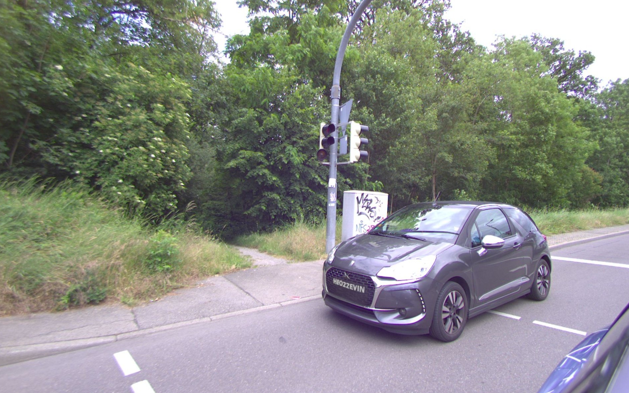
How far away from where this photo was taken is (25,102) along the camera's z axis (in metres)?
6.34

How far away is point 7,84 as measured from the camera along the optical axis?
21.5 feet

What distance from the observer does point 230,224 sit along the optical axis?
68.3 ft

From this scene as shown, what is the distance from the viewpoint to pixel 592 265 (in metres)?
7.54

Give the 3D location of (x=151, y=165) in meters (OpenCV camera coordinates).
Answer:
(-3.69, -0.67, 7.42)

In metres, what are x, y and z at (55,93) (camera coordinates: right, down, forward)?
(-5.17, -1.98, 6.50)

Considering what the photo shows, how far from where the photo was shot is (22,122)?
7034mm

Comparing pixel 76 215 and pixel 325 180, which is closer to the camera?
pixel 76 215

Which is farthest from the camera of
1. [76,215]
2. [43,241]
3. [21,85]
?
[21,85]

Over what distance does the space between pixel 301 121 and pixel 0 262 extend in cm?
951

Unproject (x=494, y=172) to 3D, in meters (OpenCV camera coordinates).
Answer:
(12.55, -1.64, 22.99)

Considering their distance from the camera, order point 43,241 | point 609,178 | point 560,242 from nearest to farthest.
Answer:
1. point 43,241
2. point 560,242
3. point 609,178

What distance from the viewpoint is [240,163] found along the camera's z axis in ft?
36.0

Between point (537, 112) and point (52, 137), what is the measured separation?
25.7 m

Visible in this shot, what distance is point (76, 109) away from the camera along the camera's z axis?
300 inches

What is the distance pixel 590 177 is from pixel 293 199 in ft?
96.3

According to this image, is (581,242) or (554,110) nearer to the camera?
(581,242)

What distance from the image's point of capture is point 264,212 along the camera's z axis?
12.0 m

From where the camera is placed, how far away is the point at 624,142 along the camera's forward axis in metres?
31.6

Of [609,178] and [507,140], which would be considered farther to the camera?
[609,178]

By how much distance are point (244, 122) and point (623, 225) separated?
19.1 m

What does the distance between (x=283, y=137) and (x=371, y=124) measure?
378cm

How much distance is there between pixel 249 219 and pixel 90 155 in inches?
470
